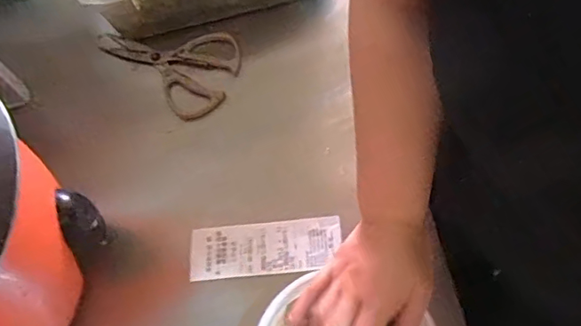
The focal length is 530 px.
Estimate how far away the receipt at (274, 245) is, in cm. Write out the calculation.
Opposite edges: (189, 256), (341, 242)
Actual span across the view: about 15.9 cm
Span in the image = sqrt((341 - 189)^2 + (256 - 242)^2) = 153 px
Depth = focal length * actual span / span in the image = 530 * 15.9 / 153 = 55.1 cm
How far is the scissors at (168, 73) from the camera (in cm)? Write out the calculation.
Opposite edges: (99, 48), (239, 45)
Actual span across the view: about 17.6 cm
Span in the image = sqrt((239 - 99)^2 + (48 - 45)^2) = 140 px
Depth = focal length * actual span / span in the image = 530 * 17.6 / 140 = 66.6 cm
